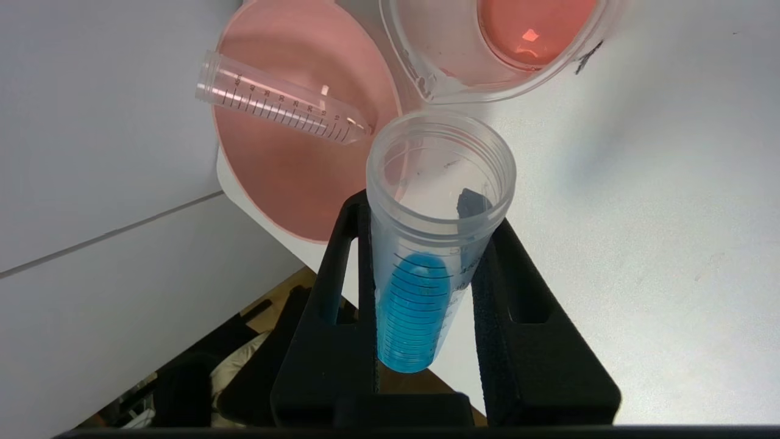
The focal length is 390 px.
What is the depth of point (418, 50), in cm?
15.6
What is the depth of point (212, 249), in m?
0.521
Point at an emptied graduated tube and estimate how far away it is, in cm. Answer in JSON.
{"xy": [236, 87], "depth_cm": 23.4}
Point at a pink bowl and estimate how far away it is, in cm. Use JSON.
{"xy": [299, 38], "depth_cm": 25.6}
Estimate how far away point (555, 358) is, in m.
0.071
